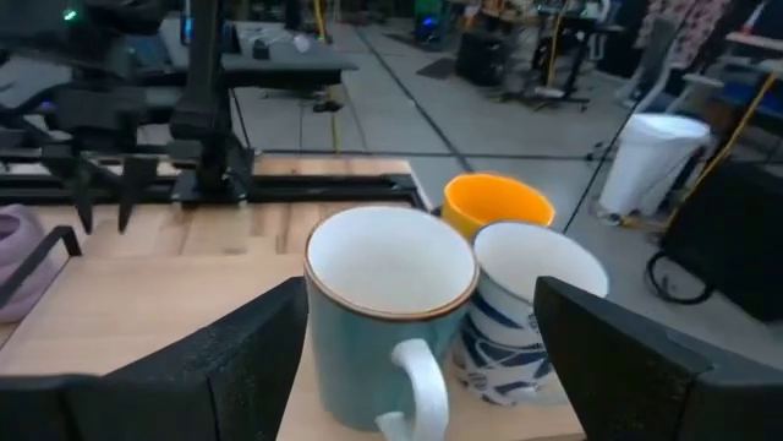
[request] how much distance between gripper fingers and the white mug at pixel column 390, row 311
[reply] 0.076 metres.
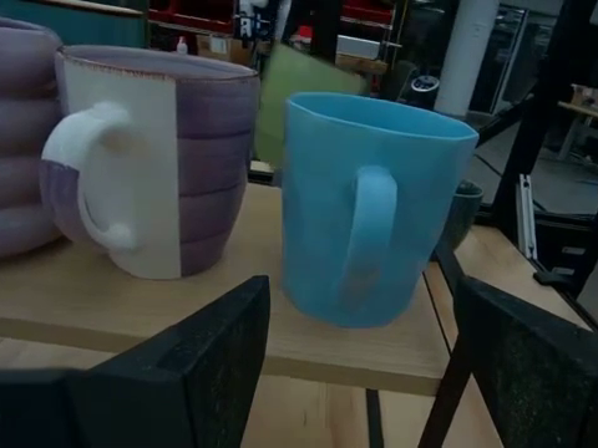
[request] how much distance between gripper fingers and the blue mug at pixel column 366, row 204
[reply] 0.039 metres.
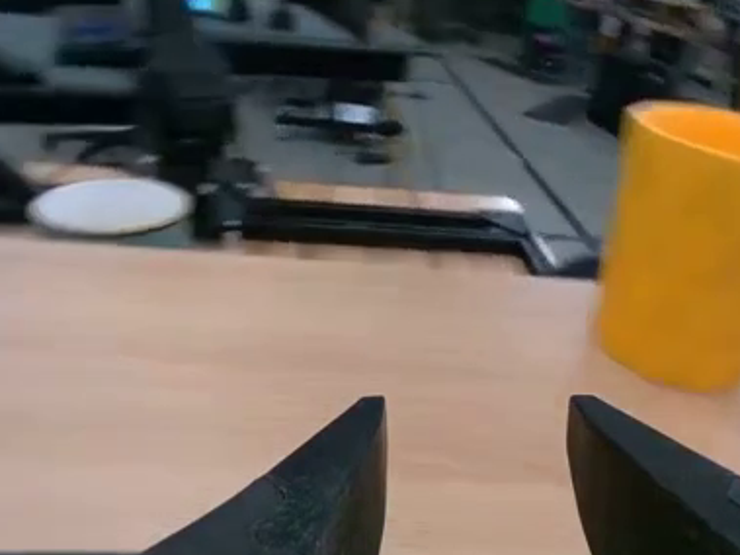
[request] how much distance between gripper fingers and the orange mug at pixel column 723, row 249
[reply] 0.160 metres.
